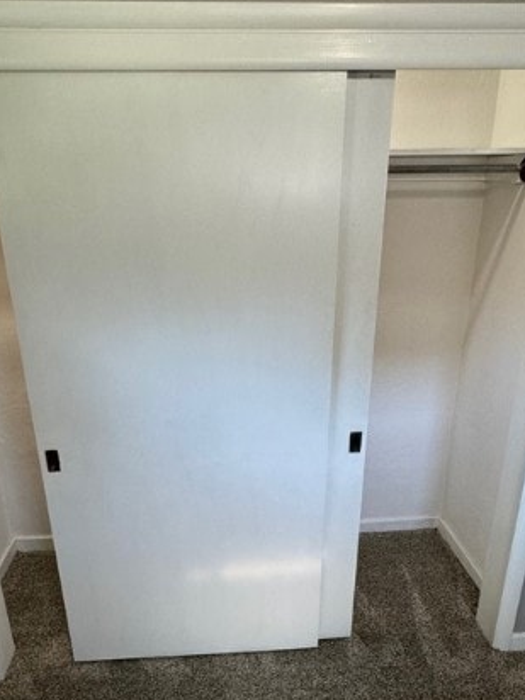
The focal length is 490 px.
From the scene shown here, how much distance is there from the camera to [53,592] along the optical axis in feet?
6.53

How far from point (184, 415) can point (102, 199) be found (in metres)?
0.64

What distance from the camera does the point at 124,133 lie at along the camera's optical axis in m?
1.21

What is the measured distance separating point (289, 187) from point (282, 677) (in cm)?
161

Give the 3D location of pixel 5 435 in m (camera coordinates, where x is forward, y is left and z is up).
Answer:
(2.04, 1.12, -0.38)

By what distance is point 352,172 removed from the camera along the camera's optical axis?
133 centimetres

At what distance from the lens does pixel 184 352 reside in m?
1.39

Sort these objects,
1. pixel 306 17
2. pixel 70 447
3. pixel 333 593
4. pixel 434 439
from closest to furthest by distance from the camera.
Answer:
pixel 306 17
pixel 70 447
pixel 333 593
pixel 434 439

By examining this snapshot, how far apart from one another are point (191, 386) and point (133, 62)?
0.83 metres

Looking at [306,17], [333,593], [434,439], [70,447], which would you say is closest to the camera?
[306,17]

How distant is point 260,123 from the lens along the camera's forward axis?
1242 mm

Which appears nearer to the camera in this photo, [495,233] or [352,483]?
[352,483]

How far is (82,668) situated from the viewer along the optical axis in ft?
5.45

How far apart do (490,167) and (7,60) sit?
1532mm

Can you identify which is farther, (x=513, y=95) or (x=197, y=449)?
(x=513, y=95)

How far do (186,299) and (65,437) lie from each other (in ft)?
1.84

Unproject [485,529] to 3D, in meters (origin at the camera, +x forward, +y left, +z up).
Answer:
(2.04, -0.91, -0.74)

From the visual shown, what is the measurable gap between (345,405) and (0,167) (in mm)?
1159

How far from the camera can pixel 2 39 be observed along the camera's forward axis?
1.11 m

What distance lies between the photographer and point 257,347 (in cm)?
141

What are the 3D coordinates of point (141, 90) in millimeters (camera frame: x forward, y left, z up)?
(1187, 296, 620)

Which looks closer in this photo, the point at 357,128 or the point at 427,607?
the point at 357,128

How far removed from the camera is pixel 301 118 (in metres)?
1.25
